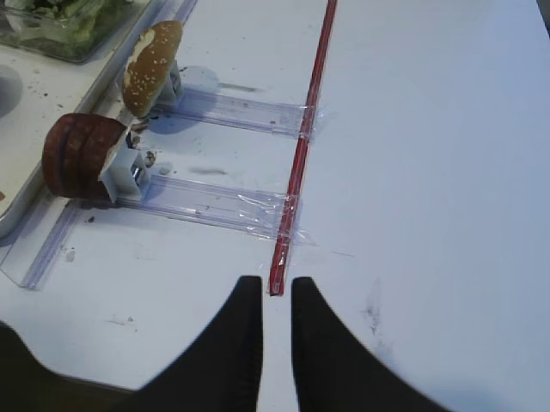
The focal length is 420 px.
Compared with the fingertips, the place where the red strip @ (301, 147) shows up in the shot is higher.
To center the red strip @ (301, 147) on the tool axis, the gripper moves 2.3 centimeters right and 2.7 centimeters down.
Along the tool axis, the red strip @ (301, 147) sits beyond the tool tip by 27.1 centimeters.
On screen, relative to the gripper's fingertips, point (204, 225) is higher.
